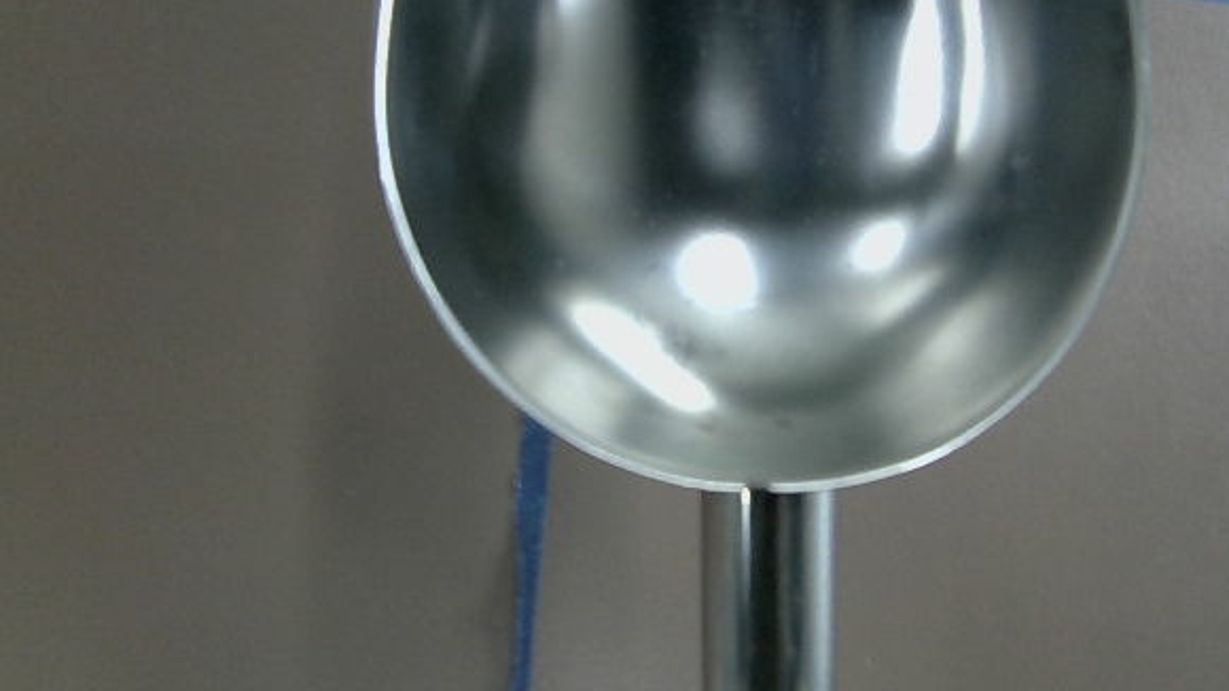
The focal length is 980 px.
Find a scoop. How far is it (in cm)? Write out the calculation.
Position in the image: (759, 85)
Endpoints: (403, 249), (1115, 249)
Apparent size = 1115 − 403 = 712 px
True size ≈ 10.0 cm
Distance from the camera = focal length × true size / apparent size = 980 × 10.0 / 712 = 13.8 cm
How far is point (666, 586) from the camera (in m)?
0.33
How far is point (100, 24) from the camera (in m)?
0.27
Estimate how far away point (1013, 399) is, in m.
0.14
